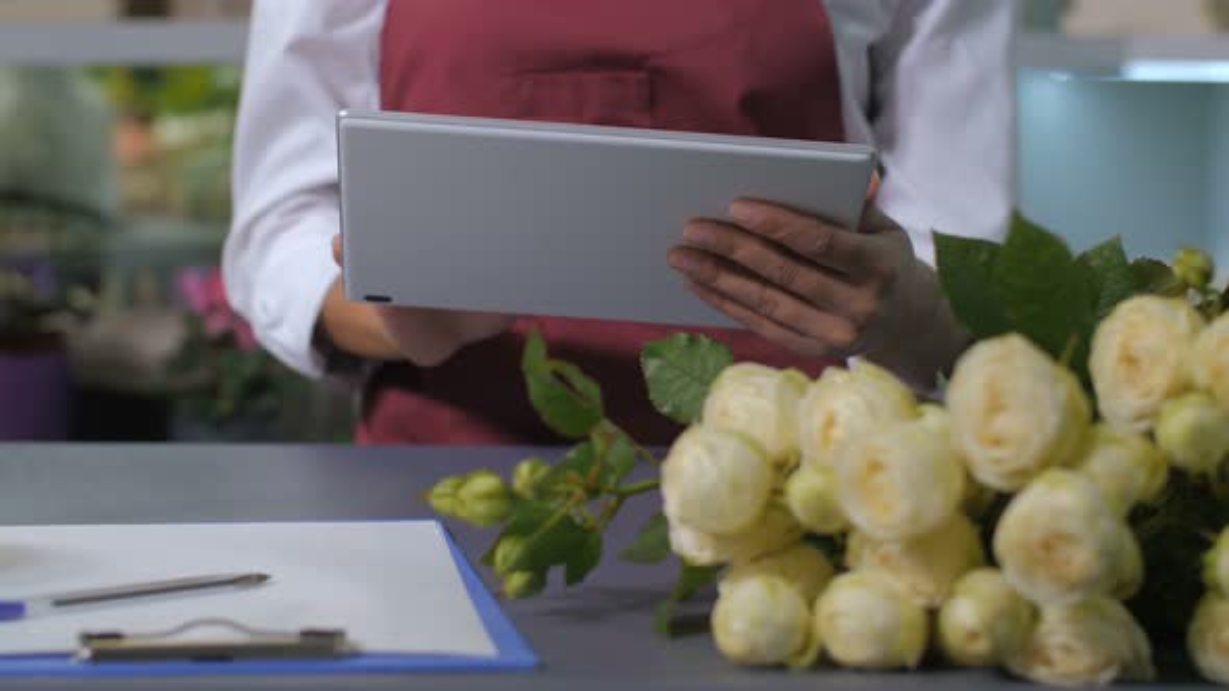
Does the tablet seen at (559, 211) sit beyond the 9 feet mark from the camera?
no
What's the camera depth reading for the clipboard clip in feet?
3.2 feet
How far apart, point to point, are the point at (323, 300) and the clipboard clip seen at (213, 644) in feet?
2.1 feet
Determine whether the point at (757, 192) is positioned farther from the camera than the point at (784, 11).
no
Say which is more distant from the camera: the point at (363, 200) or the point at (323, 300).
the point at (323, 300)
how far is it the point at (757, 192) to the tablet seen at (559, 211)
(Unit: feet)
0.4 feet
